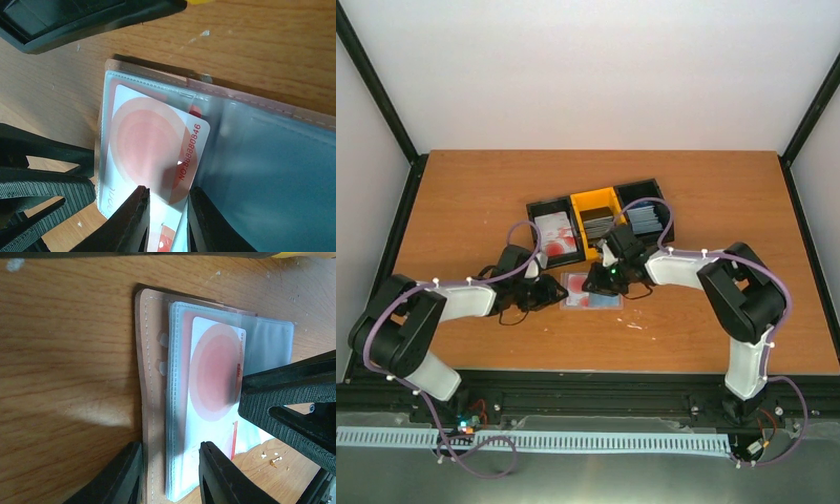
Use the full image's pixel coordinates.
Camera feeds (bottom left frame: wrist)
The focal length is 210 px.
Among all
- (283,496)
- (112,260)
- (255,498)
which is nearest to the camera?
(255,498)

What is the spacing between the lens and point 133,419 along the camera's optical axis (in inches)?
3.74

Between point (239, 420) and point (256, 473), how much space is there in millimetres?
97

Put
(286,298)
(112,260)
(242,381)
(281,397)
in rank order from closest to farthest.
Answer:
1. (112,260)
2. (281,397)
3. (242,381)
4. (286,298)

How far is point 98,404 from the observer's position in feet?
0.27

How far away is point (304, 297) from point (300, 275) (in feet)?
0.09

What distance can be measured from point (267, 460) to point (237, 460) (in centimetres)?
6.6

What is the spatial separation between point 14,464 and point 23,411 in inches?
0.69

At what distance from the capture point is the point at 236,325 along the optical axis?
121mm

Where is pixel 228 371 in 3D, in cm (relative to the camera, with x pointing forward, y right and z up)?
(11.9, 3.4, 0.4)

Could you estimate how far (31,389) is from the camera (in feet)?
0.22

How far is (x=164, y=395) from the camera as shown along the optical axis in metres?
0.10

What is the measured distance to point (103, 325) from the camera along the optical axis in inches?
3.15

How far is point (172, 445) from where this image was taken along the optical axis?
97 millimetres

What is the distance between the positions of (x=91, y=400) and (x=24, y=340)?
30 mm

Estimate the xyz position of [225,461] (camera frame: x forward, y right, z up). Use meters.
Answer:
(0.071, 0.020, -0.029)

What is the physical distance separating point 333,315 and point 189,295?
331mm

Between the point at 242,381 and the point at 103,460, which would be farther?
the point at 242,381

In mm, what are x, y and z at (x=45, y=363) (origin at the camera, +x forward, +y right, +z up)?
(68, -40, 5)

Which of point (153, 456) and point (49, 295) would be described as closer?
point (49, 295)

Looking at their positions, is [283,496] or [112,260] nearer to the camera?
[112,260]

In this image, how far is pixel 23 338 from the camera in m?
0.06

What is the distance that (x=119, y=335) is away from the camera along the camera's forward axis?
85 mm
